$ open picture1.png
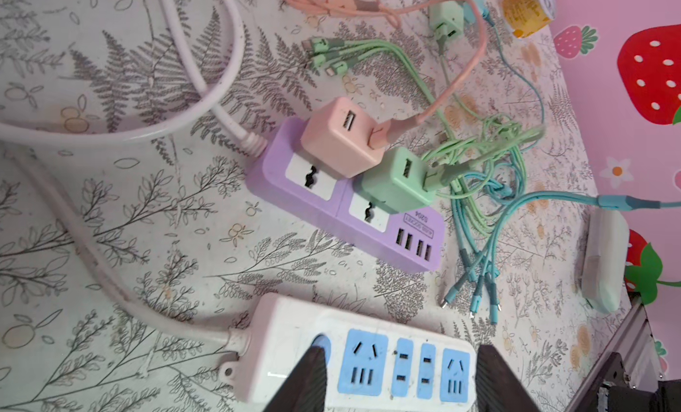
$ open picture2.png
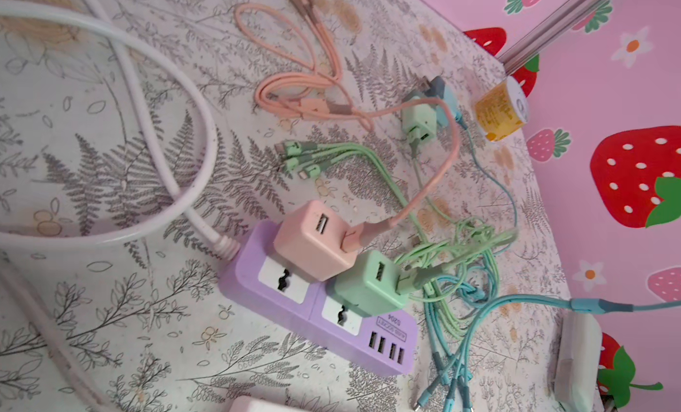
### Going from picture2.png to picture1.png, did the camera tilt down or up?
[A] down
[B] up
A

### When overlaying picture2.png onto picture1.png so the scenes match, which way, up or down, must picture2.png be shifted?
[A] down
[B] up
B

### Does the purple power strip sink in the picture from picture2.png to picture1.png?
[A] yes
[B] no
B

